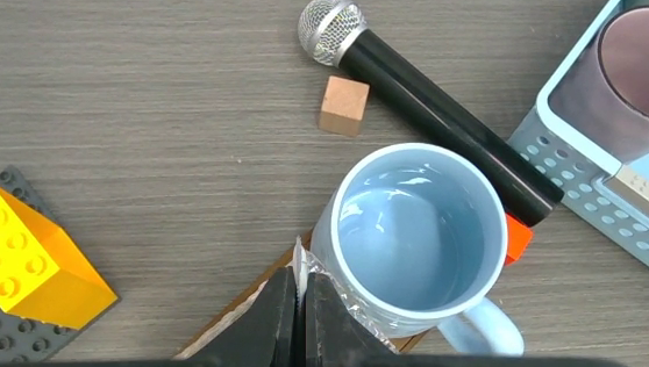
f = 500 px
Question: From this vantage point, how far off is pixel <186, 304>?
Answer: 0.335m

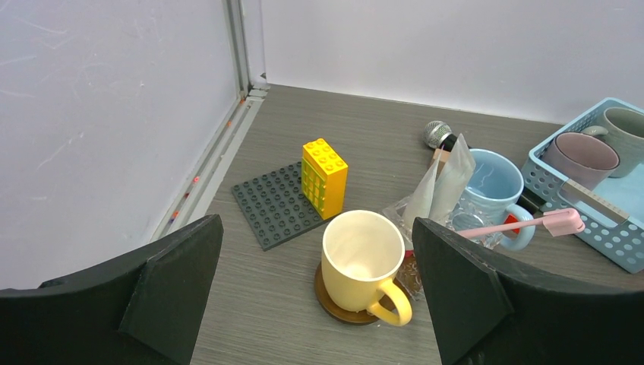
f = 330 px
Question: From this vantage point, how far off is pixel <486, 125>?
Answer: 0.674m

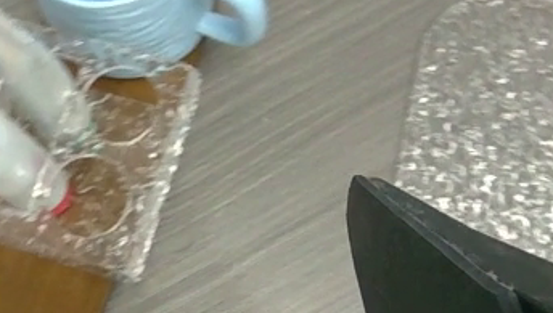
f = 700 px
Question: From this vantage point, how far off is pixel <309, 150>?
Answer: 0.425m

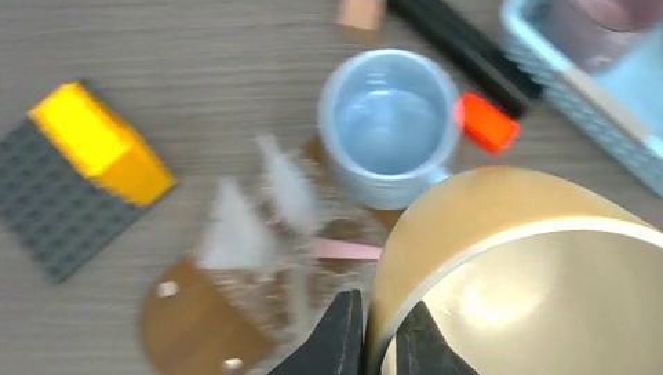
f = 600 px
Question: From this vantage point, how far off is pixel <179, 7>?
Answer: 0.556m

